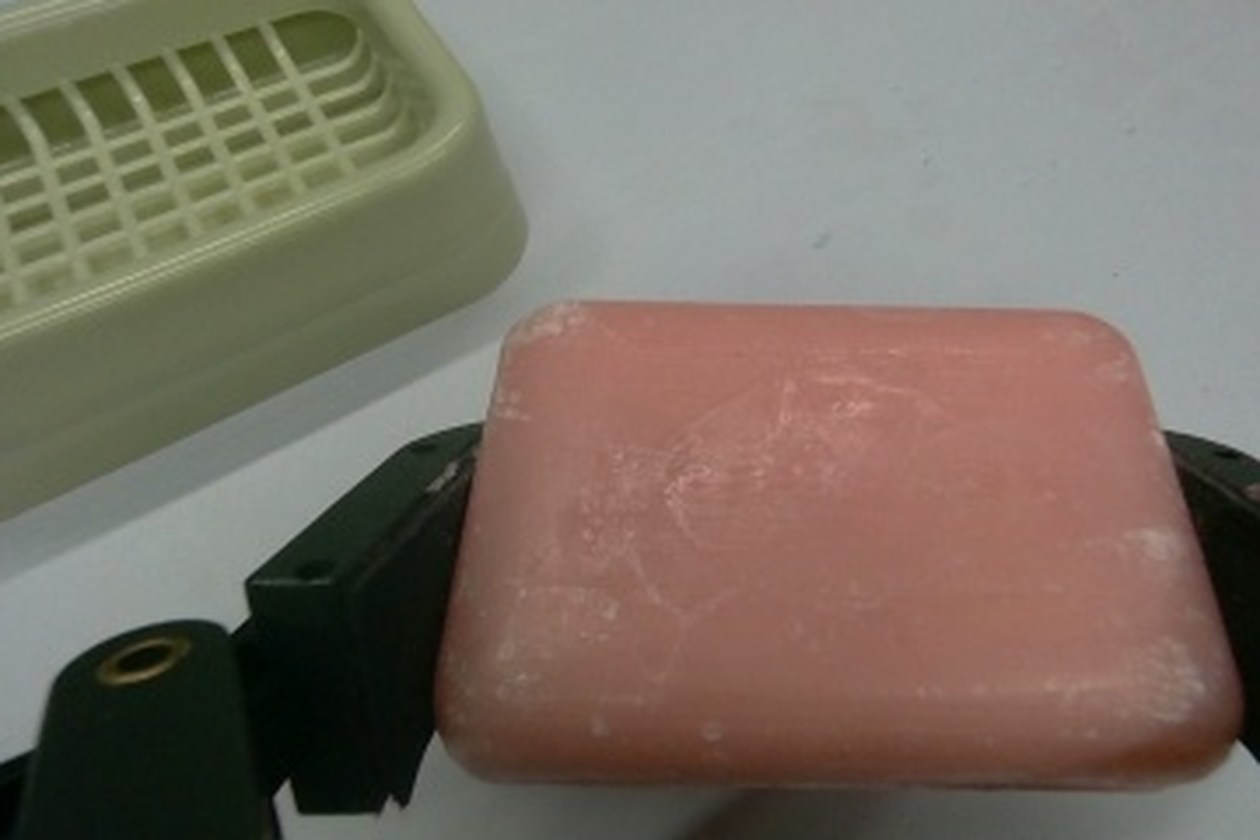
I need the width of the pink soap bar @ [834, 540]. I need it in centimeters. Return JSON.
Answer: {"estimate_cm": 4.9}
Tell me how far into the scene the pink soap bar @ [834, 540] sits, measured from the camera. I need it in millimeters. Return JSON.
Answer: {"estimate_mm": 72}
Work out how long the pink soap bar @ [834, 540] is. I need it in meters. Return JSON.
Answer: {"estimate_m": 0.072}
